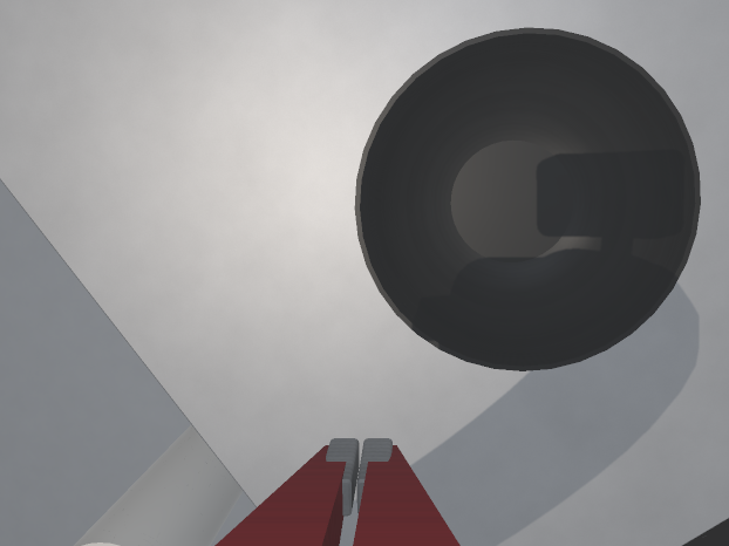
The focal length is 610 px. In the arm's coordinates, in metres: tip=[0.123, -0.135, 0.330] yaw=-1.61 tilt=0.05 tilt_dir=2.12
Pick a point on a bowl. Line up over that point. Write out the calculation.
Bowl: pixel (527, 199)
Where the gripper would land: (405, 279)
Error right in the image ≈ 0.080 m
Error up in the image ≈ 0.048 m
Image right, in the arm's axes = (cos(yaw), sin(yaw)) = (cos(-1.61), sin(-1.61)) = (-0.039, -0.999)
Image up, in the arm's axes = (-sin(yaw), cos(yaw)) = (0.999, -0.039)
Move = error right * image right + error up * image up = 0.080 * (-0.039, -0.999) + 0.048 * (0.999, -0.039) = (0.045, -0.082) m
Target = tip + move = (0.123, -0.135) + (0.045, -0.082) = (0.168, -0.217) m
Distance to move = sqrt(0.045^2 + (-0.082)^2) = 0.094 m
Lined up to begin with (within 0.02 m)? 0.094 >= 0.02, so no
